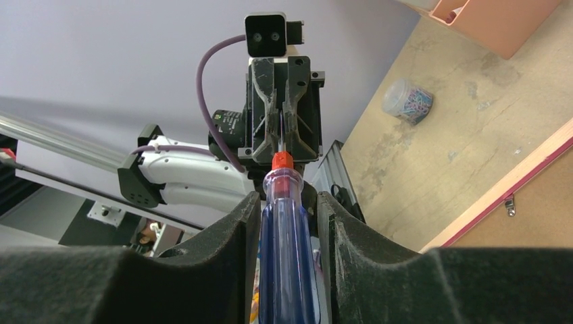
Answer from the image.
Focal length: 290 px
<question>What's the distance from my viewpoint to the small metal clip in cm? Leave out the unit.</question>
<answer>26.6</answer>
